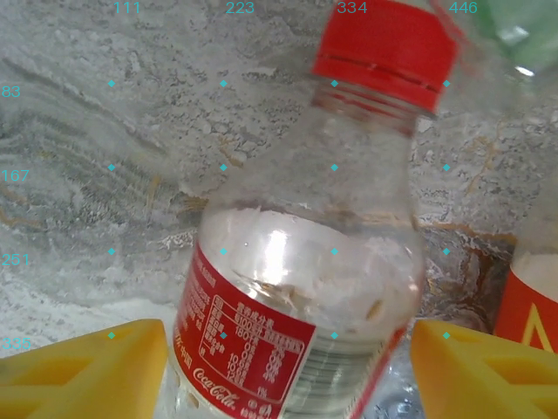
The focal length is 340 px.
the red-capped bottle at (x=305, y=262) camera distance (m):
0.073
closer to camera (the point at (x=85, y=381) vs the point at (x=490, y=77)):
point at (x=85, y=381)
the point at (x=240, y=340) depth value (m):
0.073
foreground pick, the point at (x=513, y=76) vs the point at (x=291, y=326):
point at (x=291, y=326)
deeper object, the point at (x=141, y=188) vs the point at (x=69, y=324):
point at (x=69, y=324)
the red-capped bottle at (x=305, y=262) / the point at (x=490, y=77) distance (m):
0.088
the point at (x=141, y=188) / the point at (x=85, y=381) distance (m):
0.076
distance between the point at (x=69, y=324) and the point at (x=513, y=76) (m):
0.192
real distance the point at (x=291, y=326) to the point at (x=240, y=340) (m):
0.012
